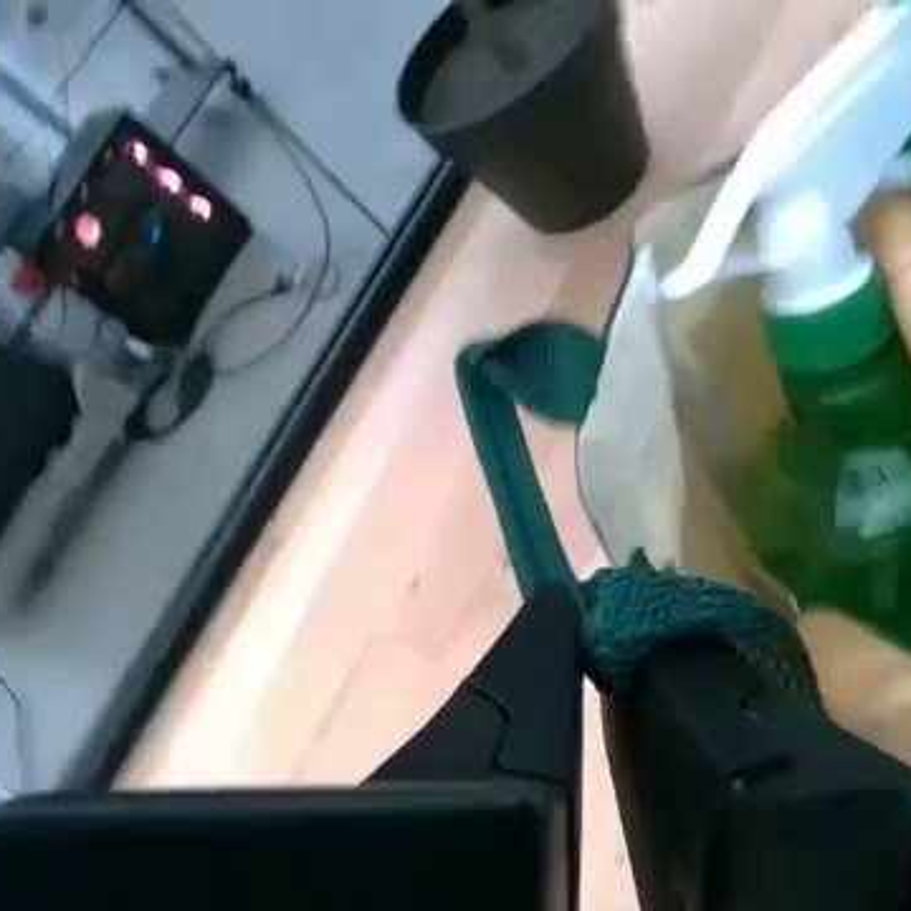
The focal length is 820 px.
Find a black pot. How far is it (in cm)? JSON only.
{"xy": [535, 127], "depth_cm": 37.9}
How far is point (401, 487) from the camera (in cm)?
42.4
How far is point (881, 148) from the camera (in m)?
0.182
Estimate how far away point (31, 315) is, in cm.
245.2
